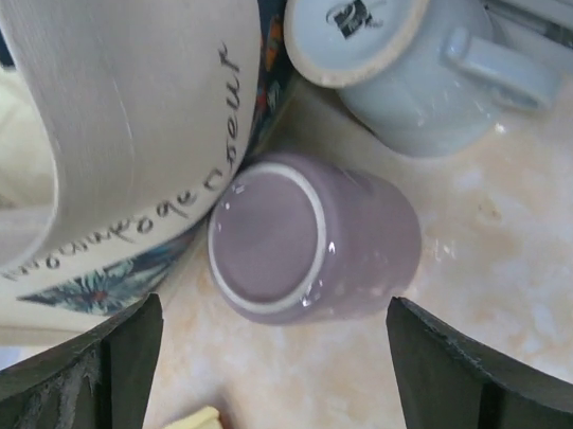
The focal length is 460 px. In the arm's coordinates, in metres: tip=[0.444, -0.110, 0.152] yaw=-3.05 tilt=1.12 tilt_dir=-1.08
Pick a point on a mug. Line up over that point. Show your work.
Mug: at (391, 43)
Going straight down, the gripper lands at: (427, 302)
Gap right in the picture ≈ 0.026 m (as if seen from straight overhead; perspective puts the point's pixel left of the landing spot)
Gap up in the picture ≈ 0.098 m
Picture right, in the arm's axes = (cos(yaw), sin(yaw)) = (cos(-3.05), sin(-3.05)) = (-0.996, -0.091)
Picture up, in the arm's axes = (-sin(yaw), cos(yaw)) = (0.091, -0.996)
Move = gap right × picture right + gap up × picture up = 0.026 × (-0.996, -0.091) + 0.098 × (0.091, -0.996) = (-0.017, -0.100) m
Target = tip + move = (0.444, -0.110) + (-0.017, -0.100) = (0.427, -0.210) m
Length of the move = √((-0.017)² + (-0.100)²) = 0.101 m
Lined up before the move (within 0.02 m)? 0.101 ≥ 0.02, so no
